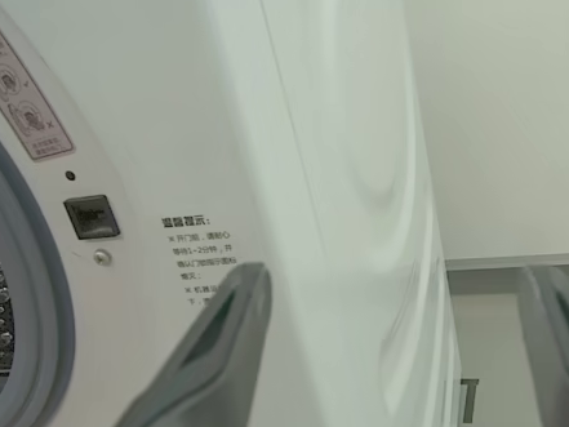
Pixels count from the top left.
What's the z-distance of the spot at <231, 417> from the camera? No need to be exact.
0.09 m.

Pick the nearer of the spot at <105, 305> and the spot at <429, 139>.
The spot at <105, 305>.

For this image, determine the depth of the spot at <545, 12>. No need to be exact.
0.80 m.

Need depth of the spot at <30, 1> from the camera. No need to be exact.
0.26 m.

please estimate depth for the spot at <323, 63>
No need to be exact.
0.36 m.

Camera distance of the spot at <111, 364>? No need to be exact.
0.36 m.

